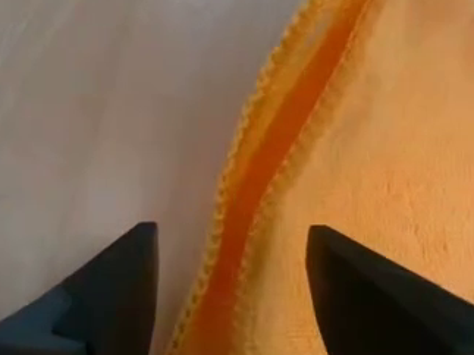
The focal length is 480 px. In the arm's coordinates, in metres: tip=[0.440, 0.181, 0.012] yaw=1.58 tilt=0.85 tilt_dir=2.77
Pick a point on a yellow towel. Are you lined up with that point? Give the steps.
Yellow towel: at (436, 138)
Where the gripper would land, going straight down: (213, 264)
Error right in the image ≈ 0.092 m
Error up in the image ≈ 0.054 m
Image right, in the arm's axes = (cos(yaw), sin(yaw)) = (cos(1.58), sin(1.58)) = (-0.009, 1.000)
Image up, in the arm's axes = (-sin(yaw), cos(yaw)) = (-1.000, -0.009)
Move = error right × image right + error up × image up = 0.092 × (-0.009, 1.000) + 0.054 × (-1.000, -0.009) = (-0.055, 0.092) m
Goal = tip + move = (0.440, 0.181) + (-0.055, 0.092) = (0.385, 0.273) m
Length of the move = √((-0.055)² + 0.092²) = 0.107 m
Lined up (within 0.02 m)? 0.107 ≥ 0.02, so no
